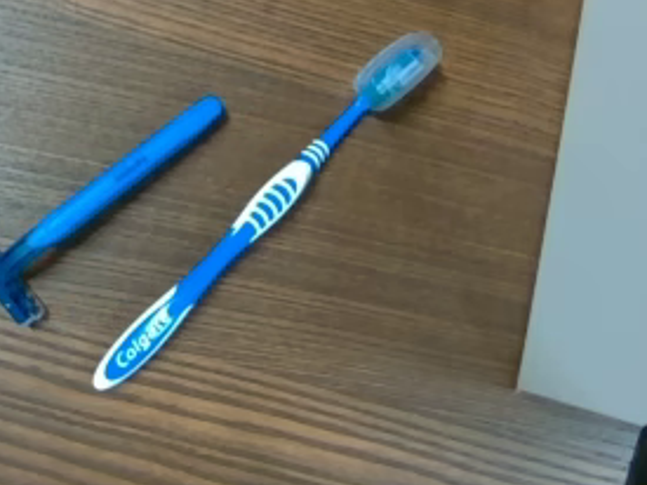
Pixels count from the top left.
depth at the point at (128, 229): 29.4 cm
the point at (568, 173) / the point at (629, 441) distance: 11.7 cm
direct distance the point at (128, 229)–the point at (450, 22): 16.3 cm
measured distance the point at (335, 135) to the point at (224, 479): 14.1 cm
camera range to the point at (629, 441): 33.9 cm
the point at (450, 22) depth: 33.1 cm
